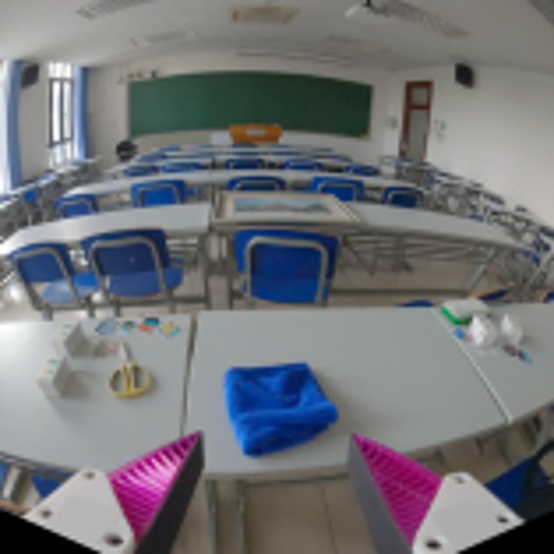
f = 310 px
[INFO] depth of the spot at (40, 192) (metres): 3.07
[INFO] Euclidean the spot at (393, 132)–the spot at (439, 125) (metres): 1.62
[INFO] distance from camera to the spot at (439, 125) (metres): 4.89
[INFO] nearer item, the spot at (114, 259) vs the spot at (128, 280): spot at (114, 259)
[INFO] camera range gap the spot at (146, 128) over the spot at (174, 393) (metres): 5.38
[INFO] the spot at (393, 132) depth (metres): 6.40
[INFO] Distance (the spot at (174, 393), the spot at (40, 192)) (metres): 4.18
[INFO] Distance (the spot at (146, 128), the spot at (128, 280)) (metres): 6.02
